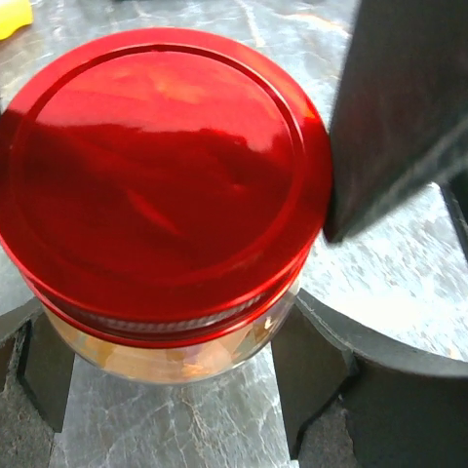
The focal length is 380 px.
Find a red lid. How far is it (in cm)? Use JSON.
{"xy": [158, 175], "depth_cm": 6.6}
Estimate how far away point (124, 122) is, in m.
0.071
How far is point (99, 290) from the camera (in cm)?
5.8
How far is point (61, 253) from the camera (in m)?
0.060
